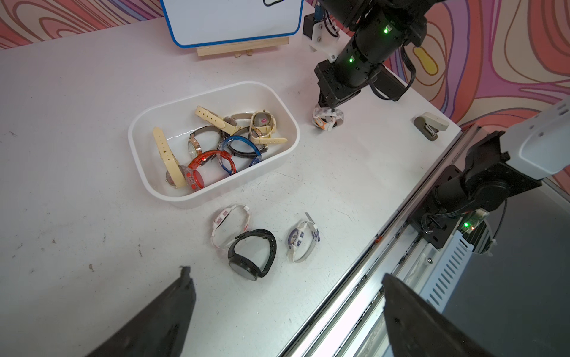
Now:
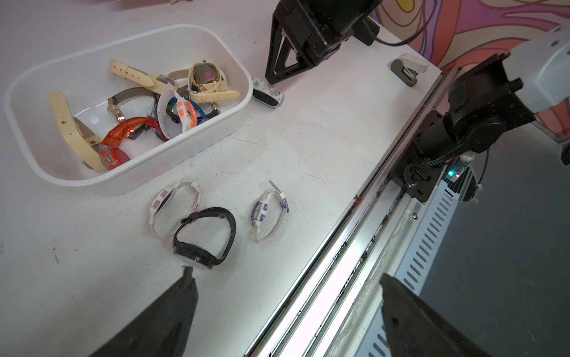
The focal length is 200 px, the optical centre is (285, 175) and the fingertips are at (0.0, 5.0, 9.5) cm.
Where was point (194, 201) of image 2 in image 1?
[244, 221]
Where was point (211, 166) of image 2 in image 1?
[258, 193]
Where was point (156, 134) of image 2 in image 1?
[219, 162]
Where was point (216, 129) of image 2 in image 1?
[267, 166]
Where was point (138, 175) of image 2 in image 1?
[207, 196]
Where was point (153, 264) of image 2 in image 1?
[208, 269]
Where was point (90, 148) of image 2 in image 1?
[179, 171]
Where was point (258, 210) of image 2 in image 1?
[296, 236]
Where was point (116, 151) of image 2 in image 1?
[195, 173]
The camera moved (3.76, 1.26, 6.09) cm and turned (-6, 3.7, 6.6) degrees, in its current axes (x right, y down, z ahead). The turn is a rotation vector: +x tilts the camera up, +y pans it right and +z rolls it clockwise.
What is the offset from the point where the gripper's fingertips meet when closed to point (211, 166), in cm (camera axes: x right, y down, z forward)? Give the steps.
In image 1: (258, 193)
Lens distortion: small
Without the rotation = (258, 193) rotated by (6, -3.7, -6.6) degrees = (246, 176)
Shift in x = 246 - 211 = 35 px
Pixels from centre = 246 - 285 = -39 px
Depth = (focal length × move right - pixels from centre × move ahead) / shift = (200 × 3.76 - (-39) × 6.09) / 35 = (752 - (-237.51)) / 35 = 989.51 / 35 = 28.3 cm
Right of the camera = (x - centre x) × depth / focal length = (211 - 285) × 28.3 / 200 = -10.5 cm
Down from the camera = (y - centre y) × depth / focal length = (166 - 175) × 28.3 / 200 = -1.3 cm
Offset = (right, down, depth) - fingertips = (-10.5, -1.3, 28.3) - (0.0, 5.0, 9.5) = (-10.5, -6.3, 18.8) cm
Would the fingertips close on that exact spot? no
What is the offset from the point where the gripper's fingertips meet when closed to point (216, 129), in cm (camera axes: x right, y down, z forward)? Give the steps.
In image 1: (267, 166)
Lens distortion: small
Without the rotation = (267, 166) rotated by (6, -3.7, -6.6) degrees = (252, 148)
Shift in x = 252 - 216 = 36 px
Pixels from centre = 252 - 285 = -33 px
Depth = (focal length × move right - pixels from centre × move ahead) / shift = (200 × 3.76 - (-33) × 6.09) / 36 = (752 - (-200.97)) / 36 = 952.97 / 36 = 26.5 cm
Right of the camera ≈ -9.1 cm
Down from the camera ≈ -5.7 cm
Offset = (right, down, depth) - fingertips = (-9.1, -5.7, 26.5) - (0.0, 5.0, 9.5) = (-9.1, -10.7, 17.0) cm
Would the fingertips close on that exact spot? no
